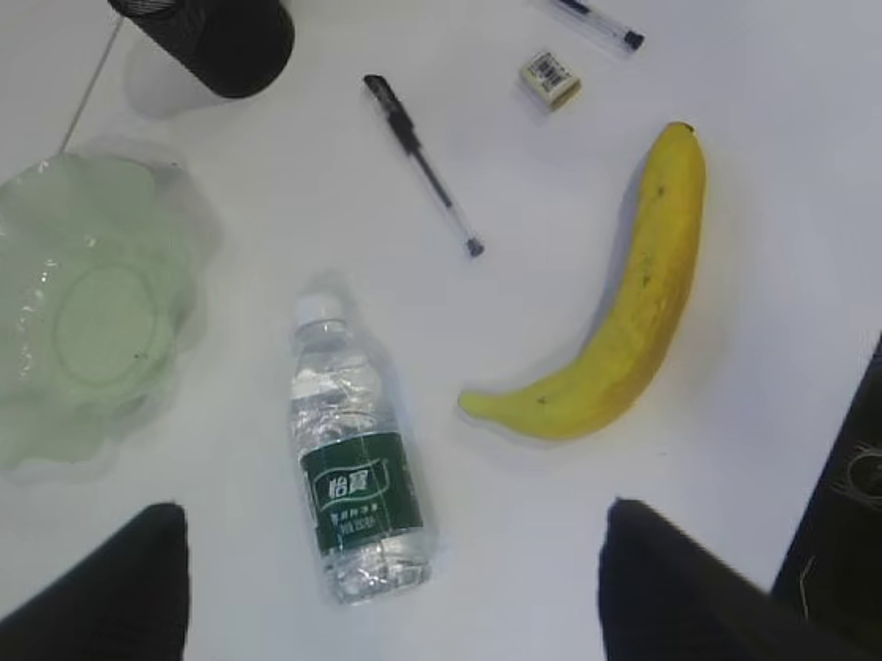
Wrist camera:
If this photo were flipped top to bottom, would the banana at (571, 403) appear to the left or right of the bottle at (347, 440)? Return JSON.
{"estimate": "right"}

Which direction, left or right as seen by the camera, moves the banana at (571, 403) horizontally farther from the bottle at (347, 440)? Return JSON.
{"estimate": "right"}

